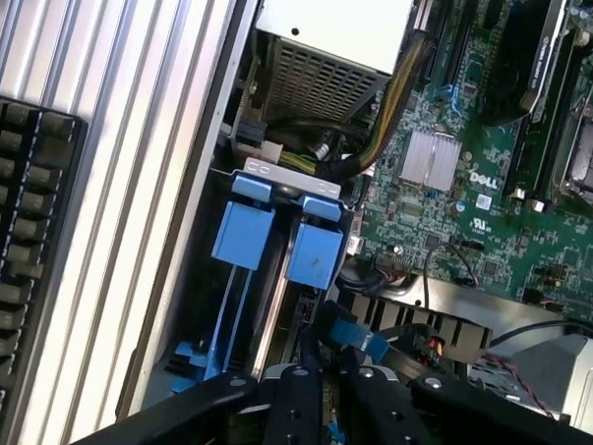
which farther the spot at (80, 321) vs the spot at (307, 414) ... The spot at (80, 321).
which farther the spot at (569, 418) vs the spot at (165, 139) ... The spot at (165, 139).
the spot at (481, 297) depth ... 14 inches.
the spot at (214, 36) observed depth ... 13 inches.
camera-to-spot at (75, 378) distance ... 12 inches.
